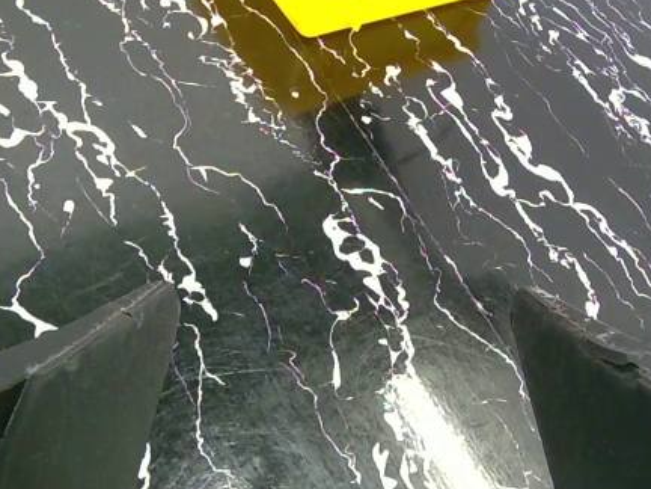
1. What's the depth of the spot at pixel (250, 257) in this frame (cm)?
31.0 centimeters
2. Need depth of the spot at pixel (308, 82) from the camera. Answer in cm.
38.3 centimeters
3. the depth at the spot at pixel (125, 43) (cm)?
35.2 centimeters
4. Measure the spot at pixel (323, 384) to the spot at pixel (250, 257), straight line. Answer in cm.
7.5 centimeters
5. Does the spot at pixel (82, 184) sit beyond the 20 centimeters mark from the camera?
yes
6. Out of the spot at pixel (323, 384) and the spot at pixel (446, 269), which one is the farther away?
the spot at pixel (446, 269)
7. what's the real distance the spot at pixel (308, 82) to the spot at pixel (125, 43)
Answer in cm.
11.3 centimeters
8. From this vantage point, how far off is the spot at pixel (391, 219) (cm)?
35.0 centimeters
